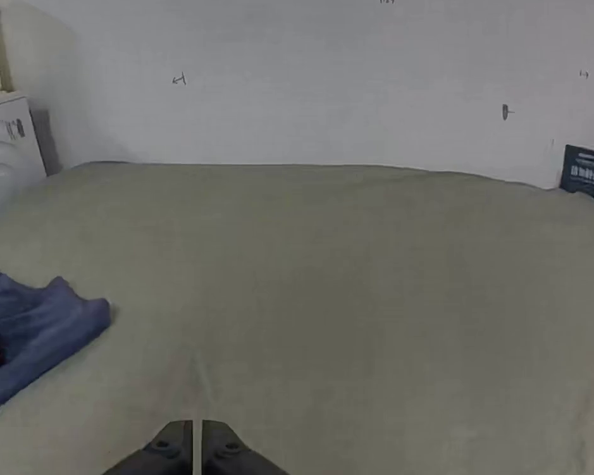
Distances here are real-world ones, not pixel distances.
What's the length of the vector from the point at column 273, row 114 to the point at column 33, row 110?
102.0 centimeters
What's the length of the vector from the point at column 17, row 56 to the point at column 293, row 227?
140.0 centimeters
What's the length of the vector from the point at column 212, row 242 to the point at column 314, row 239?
16.1 centimeters
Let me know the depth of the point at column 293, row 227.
60.9 centimeters
